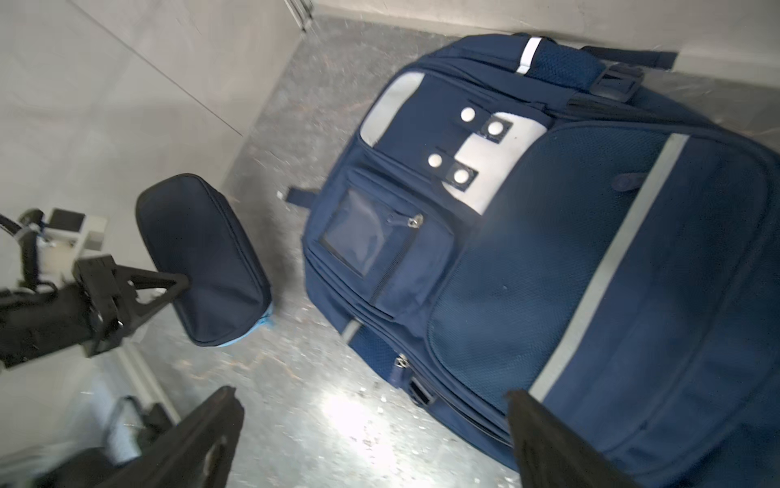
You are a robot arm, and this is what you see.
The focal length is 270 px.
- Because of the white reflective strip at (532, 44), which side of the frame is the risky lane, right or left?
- Right.
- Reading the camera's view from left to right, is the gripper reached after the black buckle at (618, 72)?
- No.
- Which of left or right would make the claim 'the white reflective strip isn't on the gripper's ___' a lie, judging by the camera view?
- Right.
